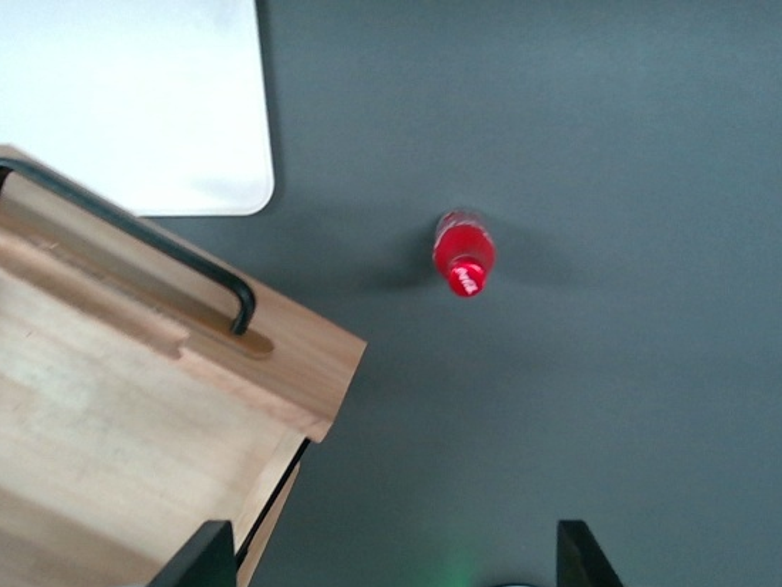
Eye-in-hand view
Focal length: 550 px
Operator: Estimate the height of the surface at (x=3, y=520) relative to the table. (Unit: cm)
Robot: 27.6 cm
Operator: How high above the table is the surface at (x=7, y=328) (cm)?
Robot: 27.0 cm
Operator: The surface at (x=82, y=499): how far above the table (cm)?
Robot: 27.4 cm
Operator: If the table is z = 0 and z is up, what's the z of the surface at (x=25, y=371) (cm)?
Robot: 26.8 cm
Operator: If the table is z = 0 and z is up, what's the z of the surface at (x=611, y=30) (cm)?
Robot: 0.0 cm
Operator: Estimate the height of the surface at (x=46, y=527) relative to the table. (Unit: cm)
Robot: 27.7 cm
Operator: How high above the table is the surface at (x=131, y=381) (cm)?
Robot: 26.9 cm
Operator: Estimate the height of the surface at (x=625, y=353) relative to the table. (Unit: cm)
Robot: 0.0 cm
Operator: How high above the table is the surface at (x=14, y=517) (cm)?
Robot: 27.6 cm
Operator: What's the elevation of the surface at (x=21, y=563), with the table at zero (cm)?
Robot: 28.0 cm
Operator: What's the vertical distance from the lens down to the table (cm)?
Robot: 58.3 cm
